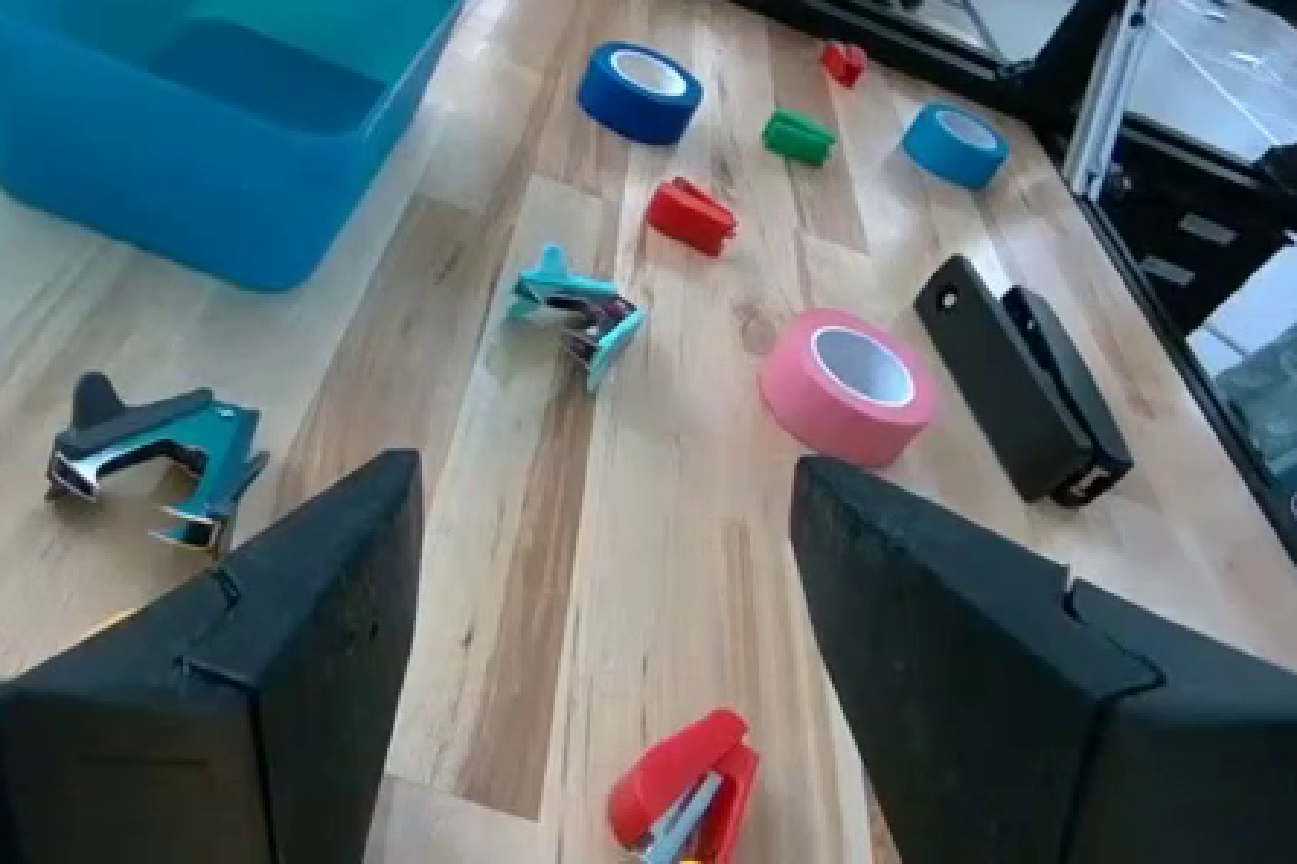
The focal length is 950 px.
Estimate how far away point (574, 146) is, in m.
0.460
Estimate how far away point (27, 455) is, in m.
0.242
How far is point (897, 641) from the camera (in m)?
0.083
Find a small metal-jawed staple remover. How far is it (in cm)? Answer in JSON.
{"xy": [187, 429], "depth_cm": 24.4}
